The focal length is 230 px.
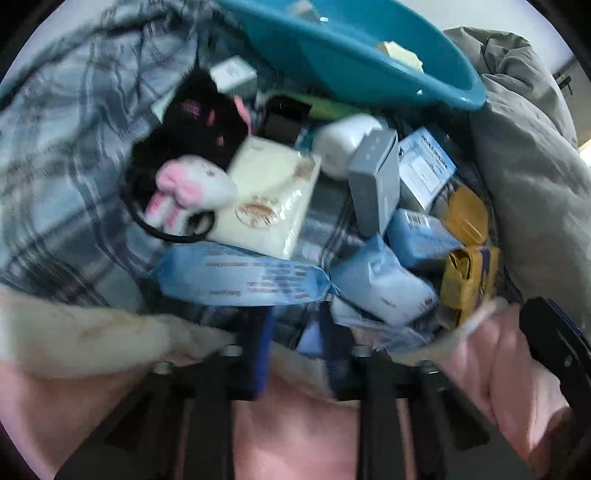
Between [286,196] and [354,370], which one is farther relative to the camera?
[286,196]

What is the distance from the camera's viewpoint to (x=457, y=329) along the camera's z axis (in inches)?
5.40

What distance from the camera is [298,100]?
0.13 meters

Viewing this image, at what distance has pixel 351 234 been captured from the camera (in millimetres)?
155

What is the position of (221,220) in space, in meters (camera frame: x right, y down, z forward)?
(-0.040, -0.016, 0.118)

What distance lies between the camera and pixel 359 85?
0.15 meters

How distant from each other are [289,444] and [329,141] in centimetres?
18.9

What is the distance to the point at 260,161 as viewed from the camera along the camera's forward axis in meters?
0.13

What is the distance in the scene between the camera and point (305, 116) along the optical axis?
13.5cm

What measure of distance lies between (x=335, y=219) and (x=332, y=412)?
126mm

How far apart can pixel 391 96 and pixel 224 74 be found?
142 millimetres

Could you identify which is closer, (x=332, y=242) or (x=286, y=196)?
(x=286, y=196)

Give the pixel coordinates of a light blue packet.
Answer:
[236,275]

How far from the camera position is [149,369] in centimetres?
6.5

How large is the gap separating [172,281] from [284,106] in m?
0.13

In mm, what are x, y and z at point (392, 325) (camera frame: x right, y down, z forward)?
(67, 53, 140)

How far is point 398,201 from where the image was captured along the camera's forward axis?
0.533 ft

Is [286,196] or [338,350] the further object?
[286,196]
